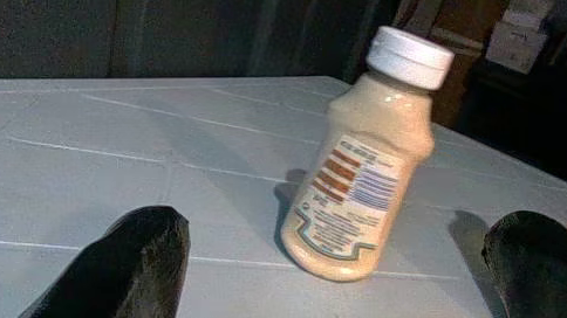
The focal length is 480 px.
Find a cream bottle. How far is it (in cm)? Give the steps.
Position in the image: (359, 189)
Endpoints: (312, 272), (423, 38)
Size in the image = sqrt((423 - 312)**2 + (272 - 38)**2) = 259 px
True size ~ 13.3 cm
Distance = focal length * true size / size in the image = 480 * 13.3 / 259 = 24.6 cm
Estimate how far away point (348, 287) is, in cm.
27.3
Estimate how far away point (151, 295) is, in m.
0.076
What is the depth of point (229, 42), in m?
0.615
